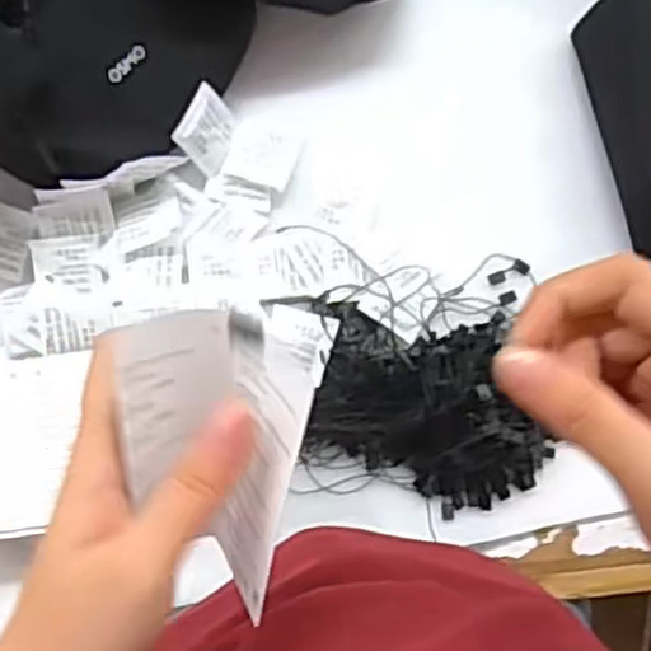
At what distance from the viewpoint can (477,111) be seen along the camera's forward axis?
60.1cm

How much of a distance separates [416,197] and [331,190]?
0.053m

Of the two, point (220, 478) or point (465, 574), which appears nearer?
point (220, 478)

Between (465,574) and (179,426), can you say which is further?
(465,574)

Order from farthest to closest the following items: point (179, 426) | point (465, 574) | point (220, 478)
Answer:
point (465, 574)
point (179, 426)
point (220, 478)

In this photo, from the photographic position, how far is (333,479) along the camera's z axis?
0.540 m

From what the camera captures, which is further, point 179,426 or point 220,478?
point 179,426

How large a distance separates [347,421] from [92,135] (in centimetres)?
21.8

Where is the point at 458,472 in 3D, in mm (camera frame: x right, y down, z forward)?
(79, 89, 544)

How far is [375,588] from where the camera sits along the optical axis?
35.4cm

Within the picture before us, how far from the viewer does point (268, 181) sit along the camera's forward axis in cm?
56.5

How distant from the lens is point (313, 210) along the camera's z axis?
0.564m

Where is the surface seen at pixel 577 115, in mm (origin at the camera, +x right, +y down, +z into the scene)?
(158, -131, 598)

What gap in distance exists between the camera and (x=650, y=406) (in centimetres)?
29.6

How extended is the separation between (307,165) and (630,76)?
0.203 m

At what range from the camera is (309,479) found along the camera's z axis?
53.7 centimetres

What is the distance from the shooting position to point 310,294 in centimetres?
55.4

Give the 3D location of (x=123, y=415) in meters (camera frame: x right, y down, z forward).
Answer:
(-0.060, 0.027, 0.266)

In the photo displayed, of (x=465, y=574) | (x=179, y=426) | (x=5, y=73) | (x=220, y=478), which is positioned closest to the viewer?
(x=220, y=478)

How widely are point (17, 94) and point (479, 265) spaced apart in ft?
0.947

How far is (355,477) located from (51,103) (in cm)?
27.5

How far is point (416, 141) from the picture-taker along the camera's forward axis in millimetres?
593

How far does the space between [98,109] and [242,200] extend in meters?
0.099
